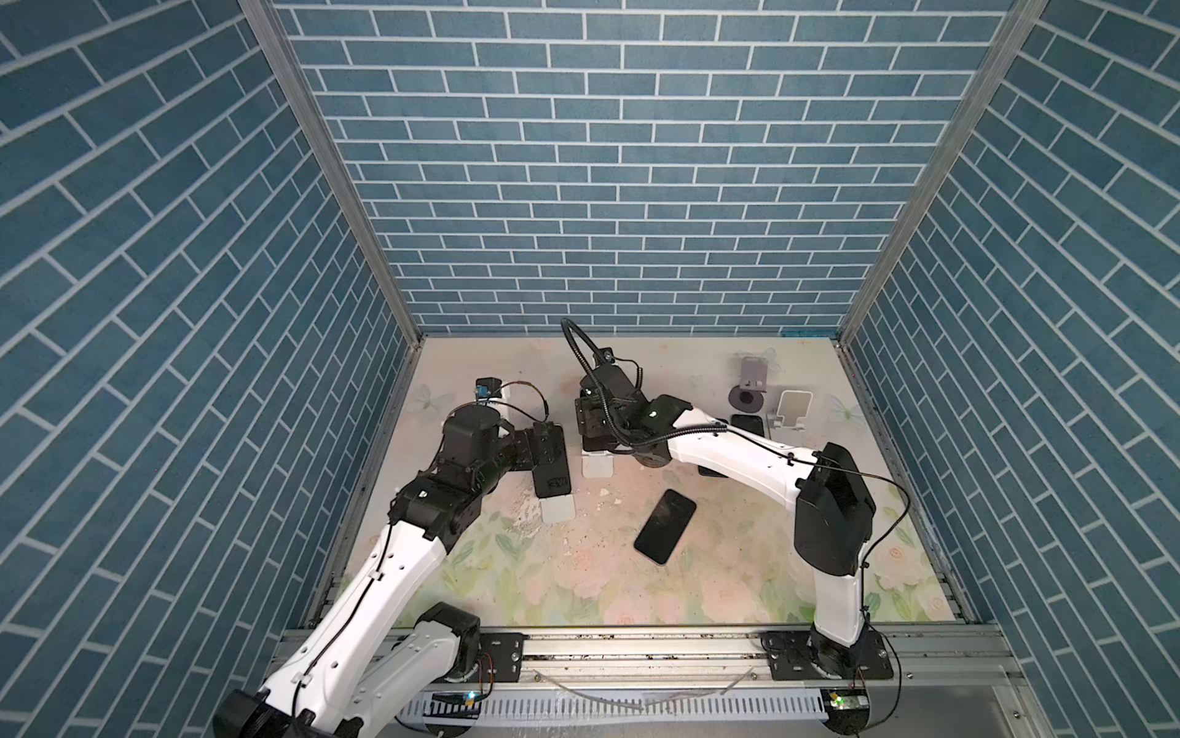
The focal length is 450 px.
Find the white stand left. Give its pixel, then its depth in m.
(560, 509), 0.918 m
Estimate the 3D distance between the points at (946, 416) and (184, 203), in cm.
130.6
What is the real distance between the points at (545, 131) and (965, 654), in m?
1.198
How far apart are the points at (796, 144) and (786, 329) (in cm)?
52.7
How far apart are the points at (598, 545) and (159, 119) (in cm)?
89.6
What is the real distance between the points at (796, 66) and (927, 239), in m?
0.467
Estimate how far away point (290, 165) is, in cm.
81.4
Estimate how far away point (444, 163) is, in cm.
91.8
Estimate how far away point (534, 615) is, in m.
0.800
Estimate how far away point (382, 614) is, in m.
0.452
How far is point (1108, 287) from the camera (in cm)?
60.9
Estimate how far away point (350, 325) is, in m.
0.982
